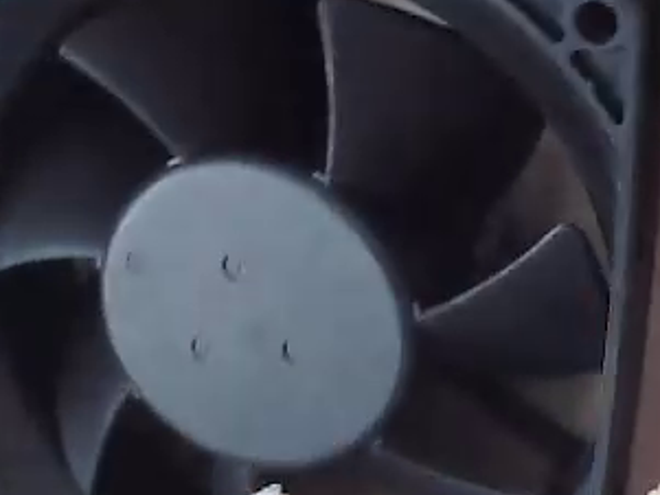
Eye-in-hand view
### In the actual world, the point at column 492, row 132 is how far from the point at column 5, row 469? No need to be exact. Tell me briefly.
Approximately 9 cm.

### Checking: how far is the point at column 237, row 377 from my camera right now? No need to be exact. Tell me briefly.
Somewhere near 15 cm.

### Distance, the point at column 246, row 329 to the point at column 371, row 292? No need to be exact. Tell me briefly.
2 cm or so.

